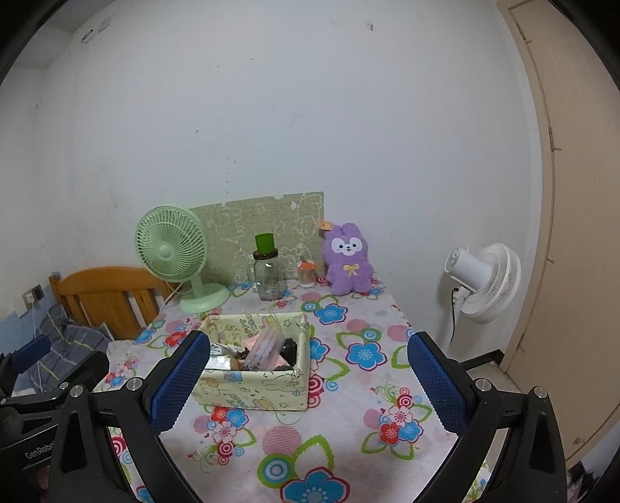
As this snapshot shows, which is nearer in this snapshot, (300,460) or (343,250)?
(300,460)

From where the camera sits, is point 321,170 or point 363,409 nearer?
point 363,409

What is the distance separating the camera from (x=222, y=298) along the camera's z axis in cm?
69.8

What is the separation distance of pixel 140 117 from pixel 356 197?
83.0cm

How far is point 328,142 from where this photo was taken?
661mm

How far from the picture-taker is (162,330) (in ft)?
1.820

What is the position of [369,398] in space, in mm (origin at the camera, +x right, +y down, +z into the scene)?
(99, 216, 336)

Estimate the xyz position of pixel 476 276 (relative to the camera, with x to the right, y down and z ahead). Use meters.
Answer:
(0.542, 0.036, 0.629)

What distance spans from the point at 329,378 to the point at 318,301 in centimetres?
27.7

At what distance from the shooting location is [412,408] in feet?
0.986

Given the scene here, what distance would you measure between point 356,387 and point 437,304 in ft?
2.261

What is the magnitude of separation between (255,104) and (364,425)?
0.837 m

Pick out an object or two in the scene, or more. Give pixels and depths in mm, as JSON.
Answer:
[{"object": "white fan", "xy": [484, 282], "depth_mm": 622}]

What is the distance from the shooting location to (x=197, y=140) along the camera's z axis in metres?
0.633

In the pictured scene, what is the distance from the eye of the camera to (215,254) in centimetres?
77.6

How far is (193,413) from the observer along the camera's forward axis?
31.8 centimetres

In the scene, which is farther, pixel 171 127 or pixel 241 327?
pixel 171 127

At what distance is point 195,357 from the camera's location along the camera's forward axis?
9.0cm
